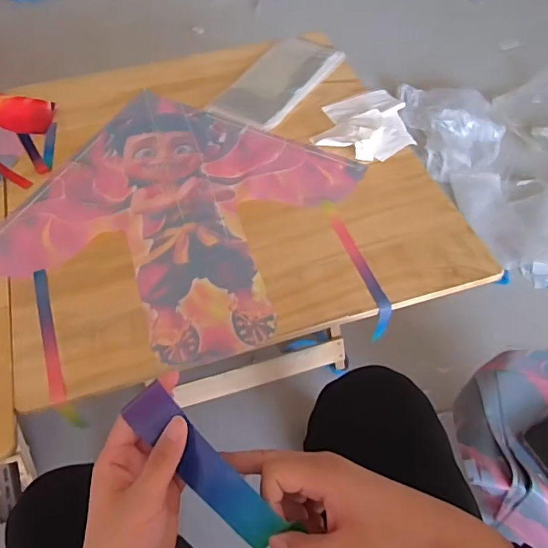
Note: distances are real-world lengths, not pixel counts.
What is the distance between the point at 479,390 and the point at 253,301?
1.270ft

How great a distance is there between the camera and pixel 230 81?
1.008 metres

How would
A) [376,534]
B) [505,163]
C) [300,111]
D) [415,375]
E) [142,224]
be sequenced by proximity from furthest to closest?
[505,163] → [415,375] → [300,111] → [142,224] → [376,534]

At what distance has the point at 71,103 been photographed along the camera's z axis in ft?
3.171

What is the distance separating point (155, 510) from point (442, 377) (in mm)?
1097

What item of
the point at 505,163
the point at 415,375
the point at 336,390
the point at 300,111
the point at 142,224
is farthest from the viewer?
the point at 505,163

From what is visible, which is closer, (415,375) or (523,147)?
(415,375)

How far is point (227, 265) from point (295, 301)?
13.0 cm

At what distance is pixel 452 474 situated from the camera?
0.609 m

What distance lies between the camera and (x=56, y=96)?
971mm

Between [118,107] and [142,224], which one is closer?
[142,224]

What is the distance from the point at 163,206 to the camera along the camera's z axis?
0.834m

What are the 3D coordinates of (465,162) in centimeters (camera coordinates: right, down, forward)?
(60.4, -35.8, 156.9)

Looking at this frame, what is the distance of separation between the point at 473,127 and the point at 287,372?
1097 mm

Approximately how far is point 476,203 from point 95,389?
1288 mm

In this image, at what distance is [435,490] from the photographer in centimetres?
60.5

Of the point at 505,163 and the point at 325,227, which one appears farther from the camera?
the point at 505,163

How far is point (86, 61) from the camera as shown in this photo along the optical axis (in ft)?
6.394

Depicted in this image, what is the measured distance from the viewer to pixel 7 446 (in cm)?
60.0

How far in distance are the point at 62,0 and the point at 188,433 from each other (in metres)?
2.420

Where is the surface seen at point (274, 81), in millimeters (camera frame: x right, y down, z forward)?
(-3, -407, 998)

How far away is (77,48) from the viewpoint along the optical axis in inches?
77.54

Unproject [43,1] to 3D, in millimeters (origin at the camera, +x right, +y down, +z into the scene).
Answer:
(-1071, -1262, 2096)
